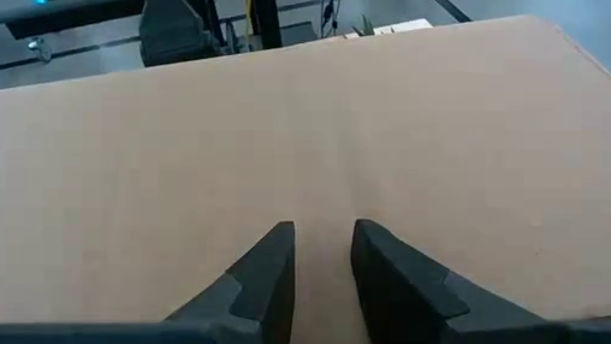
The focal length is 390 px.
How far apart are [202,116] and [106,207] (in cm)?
4.9

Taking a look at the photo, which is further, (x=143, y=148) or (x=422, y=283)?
(x=143, y=148)

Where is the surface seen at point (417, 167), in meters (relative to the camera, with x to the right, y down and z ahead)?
(0.036, -0.001, 0.126)

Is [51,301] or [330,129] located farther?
[330,129]

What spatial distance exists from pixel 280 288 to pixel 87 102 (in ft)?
0.441

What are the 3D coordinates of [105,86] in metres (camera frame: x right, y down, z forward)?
(-0.087, -0.037, 0.166)

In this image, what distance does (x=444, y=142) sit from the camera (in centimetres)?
13.1

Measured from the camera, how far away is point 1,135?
0.494 ft

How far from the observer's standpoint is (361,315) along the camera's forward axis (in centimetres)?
9.6

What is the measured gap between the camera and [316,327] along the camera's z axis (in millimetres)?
95

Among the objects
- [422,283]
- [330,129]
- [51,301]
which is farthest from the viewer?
[330,129]

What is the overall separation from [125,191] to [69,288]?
3.4 centimetres

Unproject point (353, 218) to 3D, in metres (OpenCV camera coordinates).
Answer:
(0.014, 0.014, 0.116)

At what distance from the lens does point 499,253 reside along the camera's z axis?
104mm

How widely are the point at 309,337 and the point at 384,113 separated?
3.29 inches

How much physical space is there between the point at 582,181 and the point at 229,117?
11.8 cm

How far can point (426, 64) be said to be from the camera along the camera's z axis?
0.527 feet

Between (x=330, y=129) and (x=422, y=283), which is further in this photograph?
(x=330, y=129)

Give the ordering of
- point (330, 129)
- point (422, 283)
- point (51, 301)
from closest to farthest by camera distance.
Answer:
1. point (422, 283)
2. point (51, 301)
3. point (330, 129)

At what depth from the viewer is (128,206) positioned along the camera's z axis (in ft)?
0.406

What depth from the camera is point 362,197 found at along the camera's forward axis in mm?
120

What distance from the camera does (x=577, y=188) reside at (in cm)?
11.5
